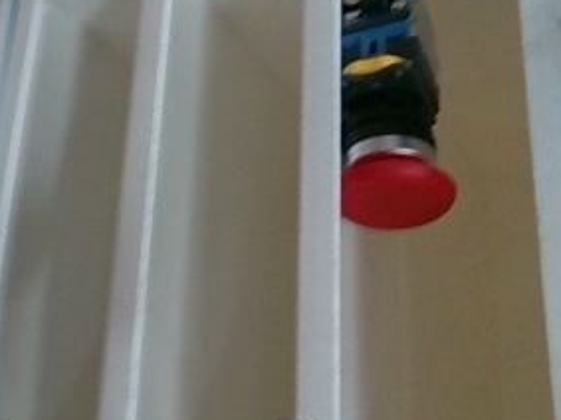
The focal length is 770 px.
<question>width check, the red-capped push button seen at column 393, row 191 vs 74 millimeters: is it wider</question>
<answer>Nope.</answer>
<question>How far is the red-capped push button seen at column 393, row 191 from me, looking through this camera, in millimetres? Reply in plain English.</question>
<answer>The camera is 231 millimeters from the red-capped push button seen at column 393, row 191.</answer>
